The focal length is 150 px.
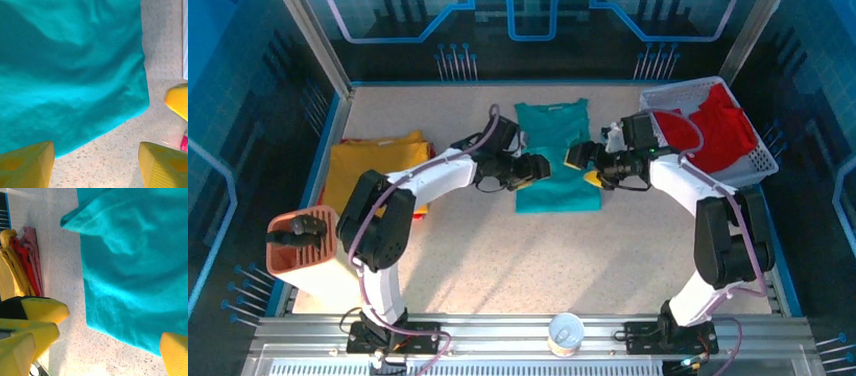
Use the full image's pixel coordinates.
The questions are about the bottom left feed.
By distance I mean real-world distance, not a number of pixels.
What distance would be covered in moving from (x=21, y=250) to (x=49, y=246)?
8.6 cm

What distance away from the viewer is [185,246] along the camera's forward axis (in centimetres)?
14.1

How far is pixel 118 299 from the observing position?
20.3 centimetres

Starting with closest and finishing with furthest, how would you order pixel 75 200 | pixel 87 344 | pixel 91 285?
1. pixel 91 285
2. pixel 75 200
3. pixel 87 344

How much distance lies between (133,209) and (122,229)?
0.02 metres

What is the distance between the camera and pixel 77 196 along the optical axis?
244 mm

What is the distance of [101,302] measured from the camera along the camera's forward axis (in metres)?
0.23

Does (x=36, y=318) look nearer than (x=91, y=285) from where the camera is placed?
Yes

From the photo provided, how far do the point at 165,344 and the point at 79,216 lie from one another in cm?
18.0

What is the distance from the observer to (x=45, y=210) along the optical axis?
374mm

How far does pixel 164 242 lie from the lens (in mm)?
154

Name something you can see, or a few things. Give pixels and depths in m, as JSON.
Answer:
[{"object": "teal-green t-shirt", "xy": [153, 266], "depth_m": 0.164}]

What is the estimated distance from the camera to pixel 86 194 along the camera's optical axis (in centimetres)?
22.7

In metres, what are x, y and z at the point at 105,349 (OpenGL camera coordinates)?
(0.020, -0.119, -0.266)

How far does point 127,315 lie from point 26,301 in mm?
131

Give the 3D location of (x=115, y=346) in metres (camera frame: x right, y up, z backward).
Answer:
(0.034, -0.103, -0.245)

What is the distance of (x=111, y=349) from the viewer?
0.25 m

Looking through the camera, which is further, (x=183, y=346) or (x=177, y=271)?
(x=177, y=271)
